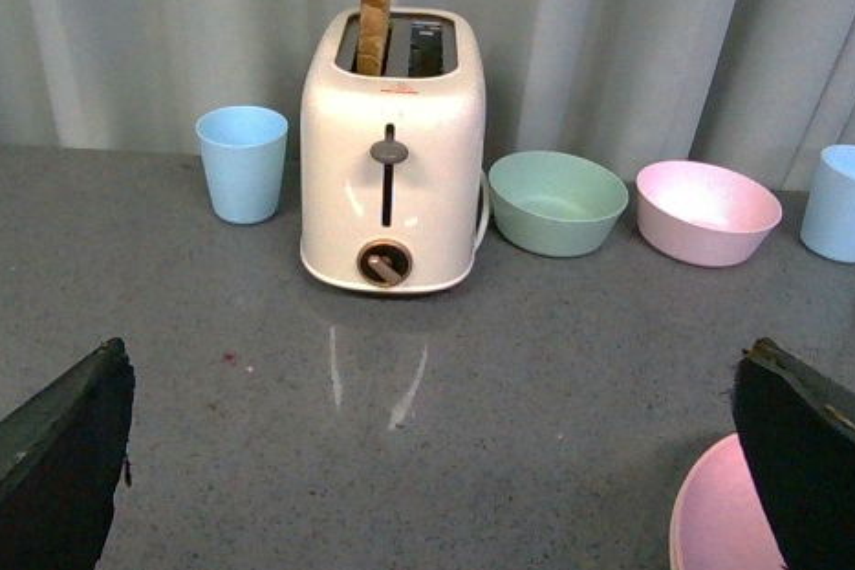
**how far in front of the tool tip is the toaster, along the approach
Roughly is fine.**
35 centimetres

